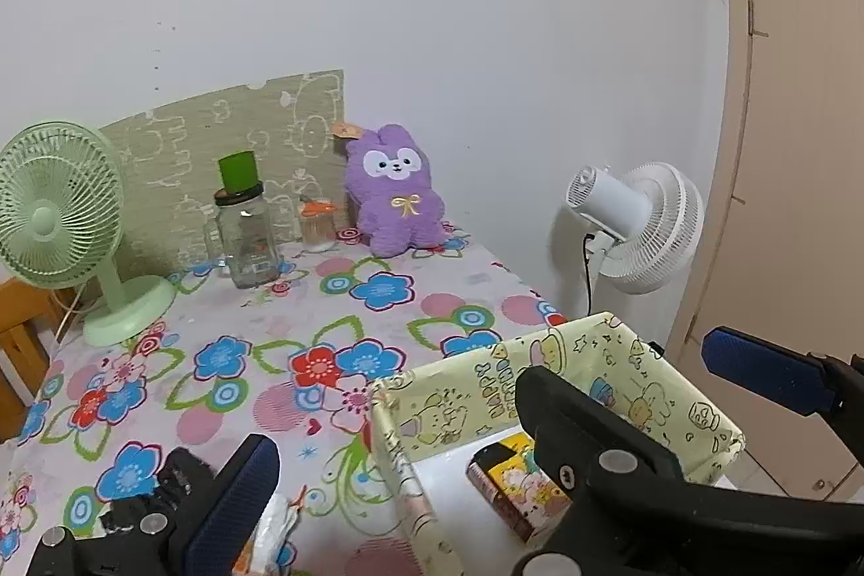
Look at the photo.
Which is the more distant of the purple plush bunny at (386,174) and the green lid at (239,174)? the purple plush bunny
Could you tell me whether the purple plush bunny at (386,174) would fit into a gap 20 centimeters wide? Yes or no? yes
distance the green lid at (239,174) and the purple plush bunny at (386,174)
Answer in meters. 0.218 meters
